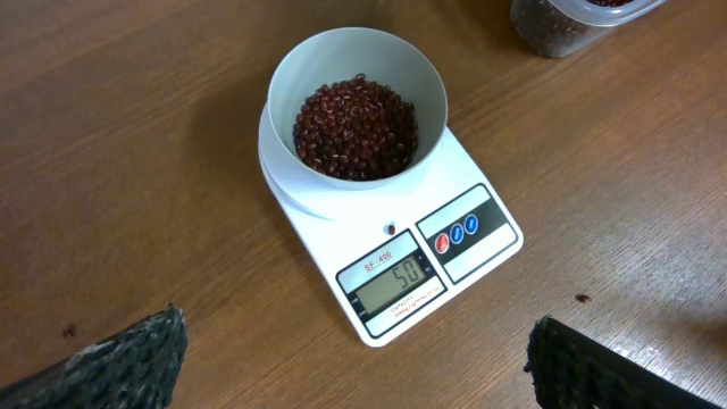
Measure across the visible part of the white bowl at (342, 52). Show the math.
Actual span ≈ 11.6 cm
Opposite edges: (328, 31), (387, 182)
Span in pixels = √((387 − 328)² + (182 − 31)²) = 162 px
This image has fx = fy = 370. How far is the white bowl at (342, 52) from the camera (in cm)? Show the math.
Distance from the camera = focal length × actual span ÷ span in pixels = 370 × 11.6 ÷ 162 = 26.5 cm
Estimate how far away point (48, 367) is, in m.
0.262
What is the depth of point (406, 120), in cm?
28.4
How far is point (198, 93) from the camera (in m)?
0.337
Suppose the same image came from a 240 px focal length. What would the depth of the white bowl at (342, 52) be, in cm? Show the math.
Distance from the camera = focal length × actual span ÷ span in pixels = 240 × 11.6 ÷ 162 = 17.2 cm
